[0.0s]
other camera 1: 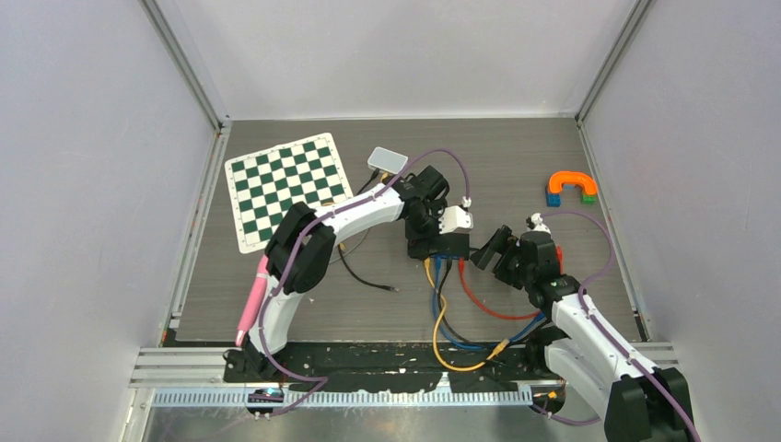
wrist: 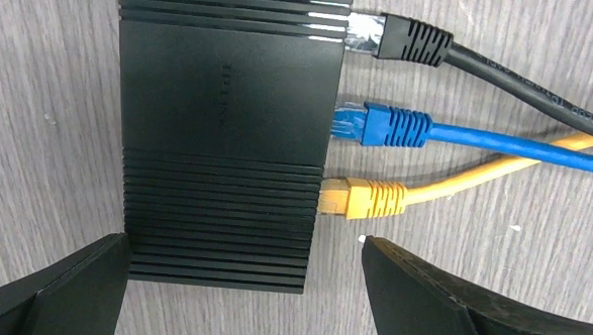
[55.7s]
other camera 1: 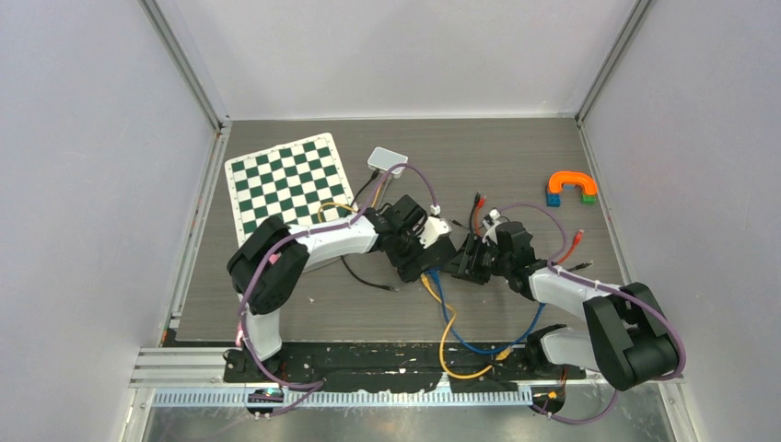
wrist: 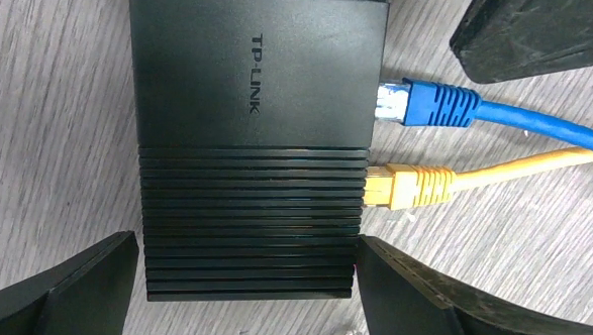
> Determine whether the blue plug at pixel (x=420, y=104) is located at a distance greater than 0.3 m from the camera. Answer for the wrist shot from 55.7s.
no
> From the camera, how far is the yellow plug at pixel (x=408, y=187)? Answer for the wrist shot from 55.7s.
0.143 m
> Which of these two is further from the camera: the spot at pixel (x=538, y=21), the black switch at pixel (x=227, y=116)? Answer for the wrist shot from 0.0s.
the spot at pixel (x=538, y=21)
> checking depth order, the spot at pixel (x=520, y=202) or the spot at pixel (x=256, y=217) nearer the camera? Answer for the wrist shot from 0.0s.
the spot at pixel (x=256, y=217)
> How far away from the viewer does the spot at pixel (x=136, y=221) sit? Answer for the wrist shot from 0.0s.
0.140 m
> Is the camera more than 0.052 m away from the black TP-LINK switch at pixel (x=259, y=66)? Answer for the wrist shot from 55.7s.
yes
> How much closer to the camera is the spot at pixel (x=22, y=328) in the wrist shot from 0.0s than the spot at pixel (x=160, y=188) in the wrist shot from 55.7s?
0.044 m
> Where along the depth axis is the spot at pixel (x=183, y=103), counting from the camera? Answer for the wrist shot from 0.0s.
0.128 m
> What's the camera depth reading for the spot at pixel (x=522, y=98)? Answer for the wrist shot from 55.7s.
0.159 m
